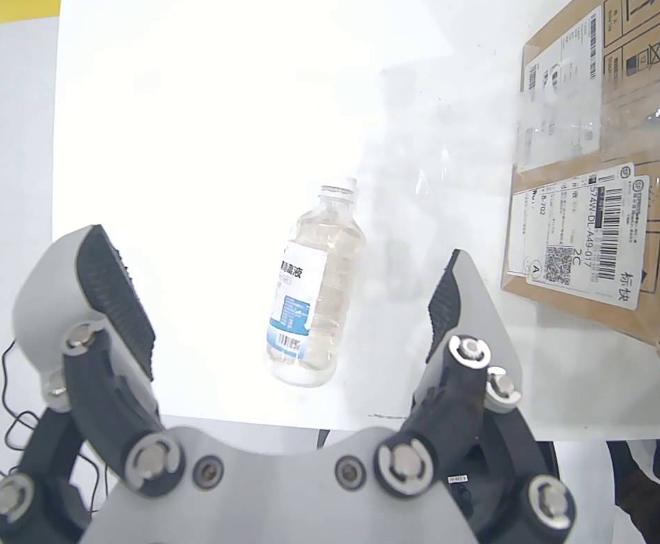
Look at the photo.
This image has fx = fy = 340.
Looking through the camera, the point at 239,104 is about 32 cm away.
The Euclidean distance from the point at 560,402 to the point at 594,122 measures 27 cm.
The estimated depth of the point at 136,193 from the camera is 32 cm.
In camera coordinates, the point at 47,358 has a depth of 8 cm.
